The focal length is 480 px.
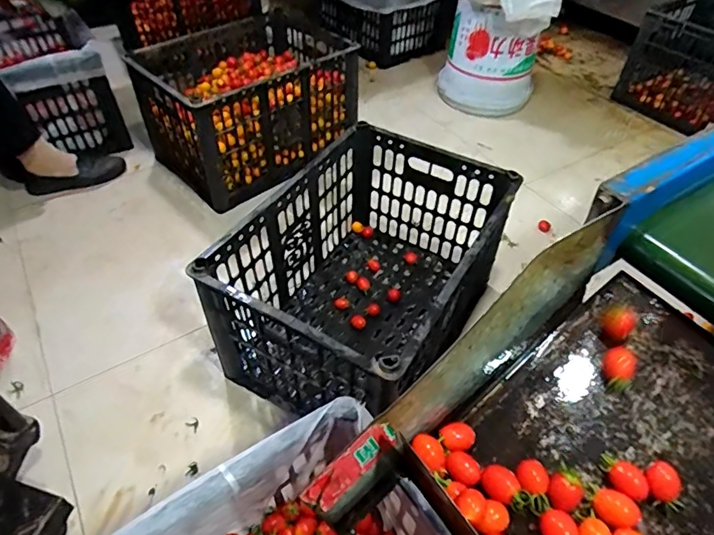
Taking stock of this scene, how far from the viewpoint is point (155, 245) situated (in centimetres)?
120.4

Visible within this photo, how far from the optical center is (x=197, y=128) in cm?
108.0

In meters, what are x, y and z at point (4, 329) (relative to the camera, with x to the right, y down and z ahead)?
(-0.482, 0.085, 0.654)

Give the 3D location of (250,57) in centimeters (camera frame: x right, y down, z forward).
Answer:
(-28.2, -55.5, 126.1)

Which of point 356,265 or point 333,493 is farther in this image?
point 356,265

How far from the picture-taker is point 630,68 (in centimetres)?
151.3

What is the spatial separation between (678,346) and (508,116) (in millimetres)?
1355

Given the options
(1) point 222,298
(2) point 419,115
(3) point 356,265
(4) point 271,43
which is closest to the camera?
(1) point 222,298

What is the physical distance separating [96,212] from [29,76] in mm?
331

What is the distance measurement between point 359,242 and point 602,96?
110.0cm

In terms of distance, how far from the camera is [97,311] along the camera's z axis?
3.464ft

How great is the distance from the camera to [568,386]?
41.0cm

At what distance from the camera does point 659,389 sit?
393 millimetres

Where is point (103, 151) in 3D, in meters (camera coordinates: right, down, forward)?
(-0.692, -0.316, 1.302)

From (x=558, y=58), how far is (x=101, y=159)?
1603mm

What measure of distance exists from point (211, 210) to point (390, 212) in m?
0.475

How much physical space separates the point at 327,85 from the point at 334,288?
21.55 inches

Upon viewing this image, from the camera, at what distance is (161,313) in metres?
1.002

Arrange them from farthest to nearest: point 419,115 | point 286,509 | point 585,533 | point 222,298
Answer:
point 419,115
point 222,298
point 286,509
point 585,533

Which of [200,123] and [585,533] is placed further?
[200,123]

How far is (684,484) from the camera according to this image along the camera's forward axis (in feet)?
1.158

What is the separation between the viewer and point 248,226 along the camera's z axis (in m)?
0.760

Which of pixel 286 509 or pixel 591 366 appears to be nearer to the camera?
pixel 591 366
